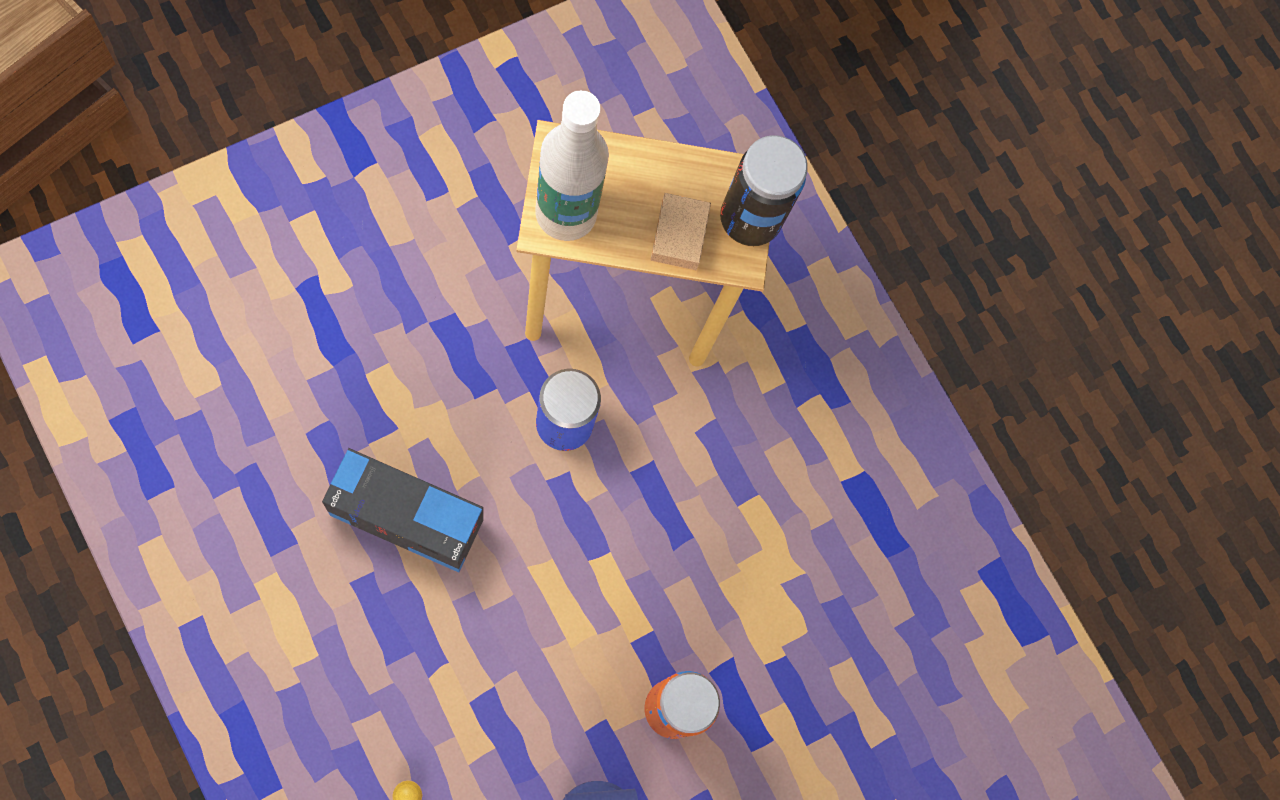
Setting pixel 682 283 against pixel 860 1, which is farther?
pixel 860 1

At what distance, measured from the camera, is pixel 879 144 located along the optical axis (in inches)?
103.81

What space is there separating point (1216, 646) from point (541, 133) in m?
1.625

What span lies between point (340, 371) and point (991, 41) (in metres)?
1.560

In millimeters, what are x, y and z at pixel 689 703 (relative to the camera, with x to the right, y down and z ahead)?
(50, 306, 1487)

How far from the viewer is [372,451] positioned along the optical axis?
5.454ft

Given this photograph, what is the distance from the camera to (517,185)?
69.26 inches

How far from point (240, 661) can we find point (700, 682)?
50.2cm

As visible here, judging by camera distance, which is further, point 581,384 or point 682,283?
point 682,283

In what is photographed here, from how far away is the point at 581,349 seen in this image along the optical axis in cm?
171.7

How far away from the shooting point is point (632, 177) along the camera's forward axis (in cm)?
144.4

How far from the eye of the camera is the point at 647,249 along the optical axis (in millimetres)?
1427

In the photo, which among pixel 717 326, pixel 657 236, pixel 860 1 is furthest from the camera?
pixel 860 1

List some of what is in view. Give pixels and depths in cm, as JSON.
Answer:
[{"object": "box", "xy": [403, 510], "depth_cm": 155.9}, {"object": "can", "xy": [567, 409], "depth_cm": 157.2}]

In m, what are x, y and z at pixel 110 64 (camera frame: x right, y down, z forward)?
(-0.802, -0.508, 2.233)

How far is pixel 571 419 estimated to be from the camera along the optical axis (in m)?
1.570

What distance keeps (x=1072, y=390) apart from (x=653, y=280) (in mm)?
1102

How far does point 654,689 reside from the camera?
1571 mm
